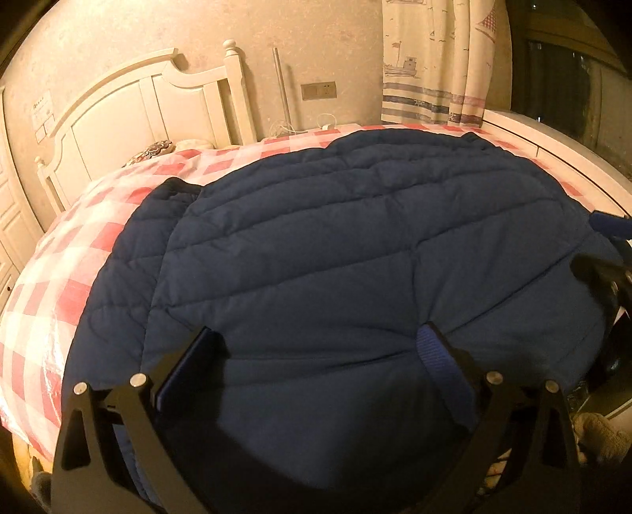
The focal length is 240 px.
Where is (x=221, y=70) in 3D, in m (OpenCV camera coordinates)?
(-0.424, -0.863, 0.797)

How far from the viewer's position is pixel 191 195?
24.3cm

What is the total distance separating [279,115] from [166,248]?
1137 mm

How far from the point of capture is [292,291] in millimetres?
123

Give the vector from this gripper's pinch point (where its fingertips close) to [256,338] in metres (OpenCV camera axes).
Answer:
(-0.028, 0.003, -0.019)

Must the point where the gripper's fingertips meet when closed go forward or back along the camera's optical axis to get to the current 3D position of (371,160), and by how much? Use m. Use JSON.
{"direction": "forward", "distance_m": 0.069}

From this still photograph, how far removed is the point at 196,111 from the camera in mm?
910

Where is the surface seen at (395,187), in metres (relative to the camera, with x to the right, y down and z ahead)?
(0.058, -0.053, 0.165)

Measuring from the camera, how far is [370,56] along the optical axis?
0.888 metres

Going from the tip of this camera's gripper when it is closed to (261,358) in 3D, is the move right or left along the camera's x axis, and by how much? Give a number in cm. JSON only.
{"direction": "left", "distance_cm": 2.5}

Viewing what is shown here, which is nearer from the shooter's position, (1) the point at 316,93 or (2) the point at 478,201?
(2) the point at 478,201

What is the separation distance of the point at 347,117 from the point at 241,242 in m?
1.229

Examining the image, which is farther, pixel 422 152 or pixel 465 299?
pixel 422 152

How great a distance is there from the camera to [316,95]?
3.323 ft

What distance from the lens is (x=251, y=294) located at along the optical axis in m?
0.125

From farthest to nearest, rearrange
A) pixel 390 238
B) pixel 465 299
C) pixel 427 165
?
pixel 427 165, pixel 390 238, pixel 465 299

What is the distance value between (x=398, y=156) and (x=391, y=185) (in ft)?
0.191

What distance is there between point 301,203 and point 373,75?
1.255m

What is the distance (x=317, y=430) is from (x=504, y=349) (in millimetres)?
98

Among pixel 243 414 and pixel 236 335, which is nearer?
pixel 243 414

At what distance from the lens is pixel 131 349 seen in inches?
4.16

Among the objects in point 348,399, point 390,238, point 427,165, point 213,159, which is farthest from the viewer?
point 213,159

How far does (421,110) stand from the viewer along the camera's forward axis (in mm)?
790

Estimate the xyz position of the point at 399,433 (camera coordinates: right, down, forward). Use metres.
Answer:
(0.034, 0.070, 0.077)

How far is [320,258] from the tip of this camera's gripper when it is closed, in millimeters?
36

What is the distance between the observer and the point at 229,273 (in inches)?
5.24

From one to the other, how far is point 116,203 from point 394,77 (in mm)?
1034
